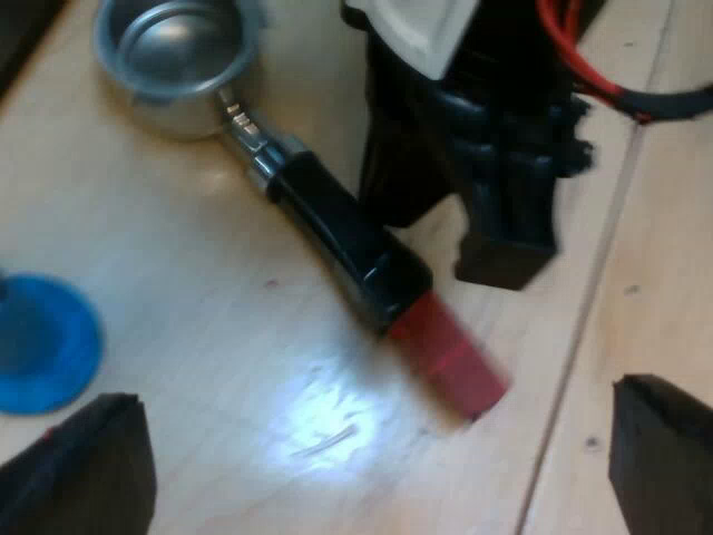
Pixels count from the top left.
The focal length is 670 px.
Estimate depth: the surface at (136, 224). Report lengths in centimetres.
Around 26.5 cm
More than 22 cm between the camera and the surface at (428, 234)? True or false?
True
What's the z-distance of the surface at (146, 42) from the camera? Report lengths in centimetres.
Around 26.3 cm
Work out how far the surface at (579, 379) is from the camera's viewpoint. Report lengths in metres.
Around 0.277 m
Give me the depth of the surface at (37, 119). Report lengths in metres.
Around 0.271 m
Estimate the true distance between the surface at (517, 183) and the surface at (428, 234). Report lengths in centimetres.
Around 11.8 cm
